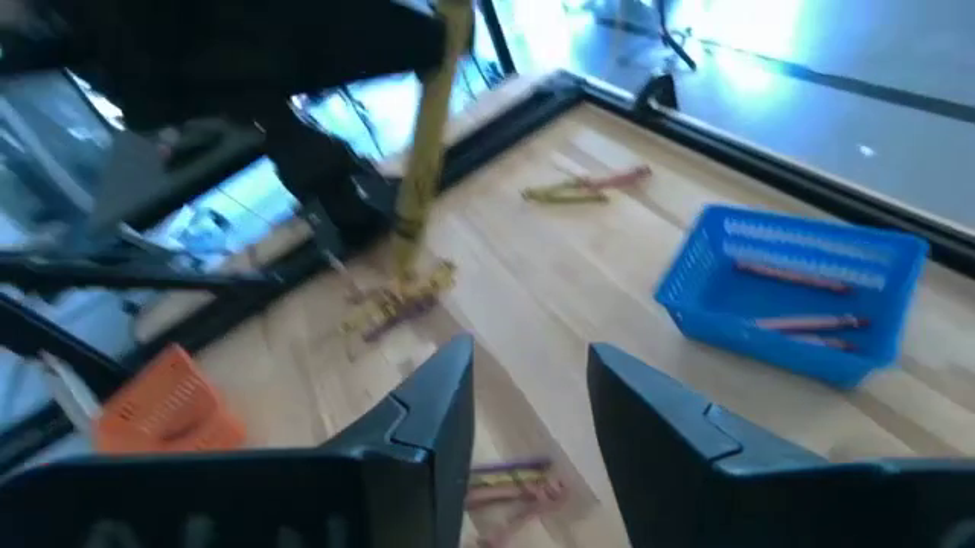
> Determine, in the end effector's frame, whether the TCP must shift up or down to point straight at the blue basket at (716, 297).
Shift down.
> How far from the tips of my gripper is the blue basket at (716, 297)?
I'd put it at 365 mm.
